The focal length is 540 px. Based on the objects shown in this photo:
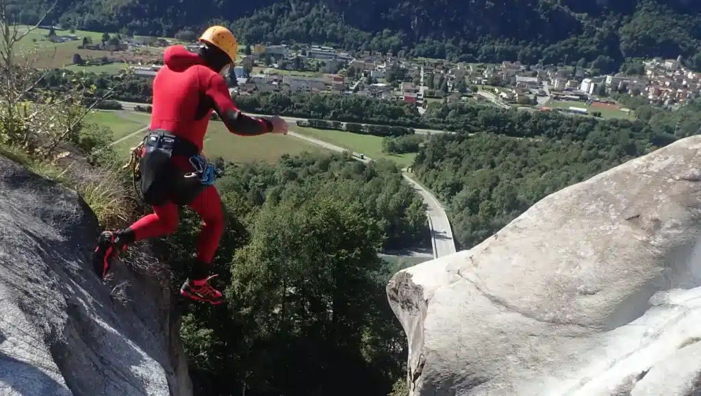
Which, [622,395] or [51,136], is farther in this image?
[51,136]

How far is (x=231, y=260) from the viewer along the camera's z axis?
1343 cm

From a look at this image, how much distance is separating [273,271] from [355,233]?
3.14 m

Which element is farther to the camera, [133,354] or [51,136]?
[51,136]

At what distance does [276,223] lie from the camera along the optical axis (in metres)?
13.2

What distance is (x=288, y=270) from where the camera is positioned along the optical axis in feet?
44.0

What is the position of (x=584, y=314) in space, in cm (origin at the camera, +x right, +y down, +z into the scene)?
(246, 123, 567)

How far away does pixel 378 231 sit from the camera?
17344mm

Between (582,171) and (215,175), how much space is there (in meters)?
44.9

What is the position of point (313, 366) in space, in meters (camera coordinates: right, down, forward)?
(-1.01, 4.59, 14.67)

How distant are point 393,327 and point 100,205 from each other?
35.5 feet

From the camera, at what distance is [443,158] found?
5856 cm

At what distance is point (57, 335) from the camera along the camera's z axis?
4.57 m

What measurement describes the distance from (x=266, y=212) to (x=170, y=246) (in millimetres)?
4528

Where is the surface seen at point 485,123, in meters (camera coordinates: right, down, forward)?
(19.25, -10.57, 76.81)

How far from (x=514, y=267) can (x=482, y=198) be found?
37.5m

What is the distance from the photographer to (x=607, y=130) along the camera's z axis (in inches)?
2783

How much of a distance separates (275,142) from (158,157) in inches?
2122

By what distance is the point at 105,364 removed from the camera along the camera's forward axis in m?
5.10

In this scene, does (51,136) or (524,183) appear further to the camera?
(524,183)

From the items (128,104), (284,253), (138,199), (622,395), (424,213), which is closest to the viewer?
(622,395)

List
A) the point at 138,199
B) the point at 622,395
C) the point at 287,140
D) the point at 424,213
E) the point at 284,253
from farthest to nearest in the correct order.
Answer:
the point at 287,140, the point at 424,213, the point at 284,253, the point at 138,199, the point at 622,395

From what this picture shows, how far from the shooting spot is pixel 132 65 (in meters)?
9.88
